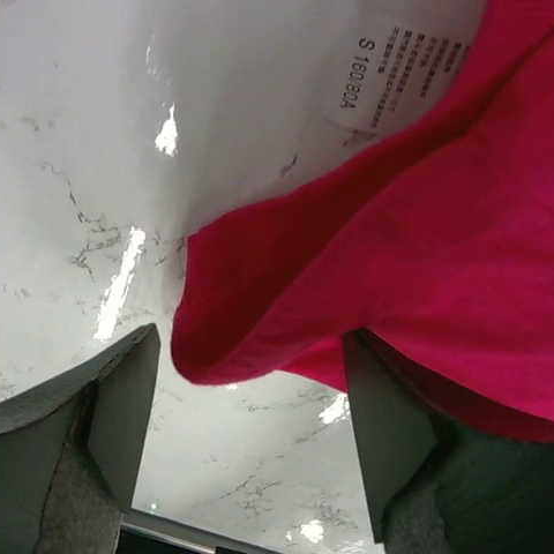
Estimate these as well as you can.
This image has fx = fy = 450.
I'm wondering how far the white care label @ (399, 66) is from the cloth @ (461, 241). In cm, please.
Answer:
Close to 4.3 centimeters.
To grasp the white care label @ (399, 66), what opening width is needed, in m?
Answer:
My estimate is 0.024 meters.
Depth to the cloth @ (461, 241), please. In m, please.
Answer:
The cloth @ (461, 241) sits about 0.110 meters away.
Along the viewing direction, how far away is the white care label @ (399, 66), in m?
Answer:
I'd say 0.099 meters.
